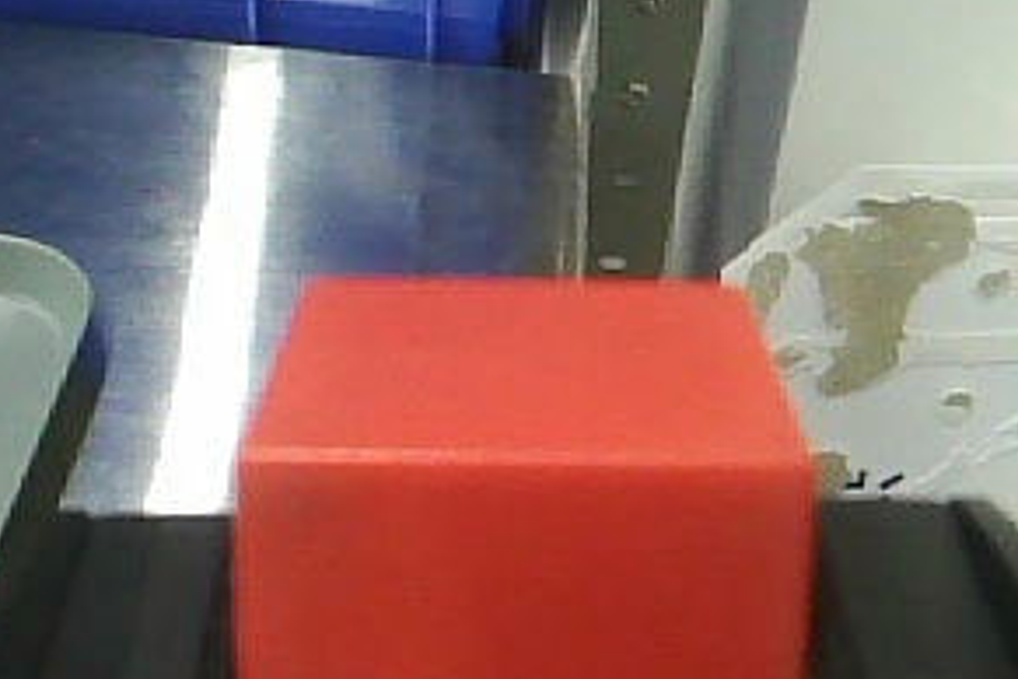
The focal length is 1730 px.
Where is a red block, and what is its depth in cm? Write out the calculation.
Position in the image: (526, 519)
Endpoints: (238, 616), (805, 623)
Span in the image = sqrt((805 - 238)**2 + (623 - 616)**2) = 567 px
Actual span ~ 3.2 cm
Depth = focal length * actual span / span in the image = 1730 * 3.2 / 567 = 9.8 cm
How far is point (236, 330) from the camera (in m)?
0.485
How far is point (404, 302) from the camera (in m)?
0.124
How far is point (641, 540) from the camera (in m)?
0.098
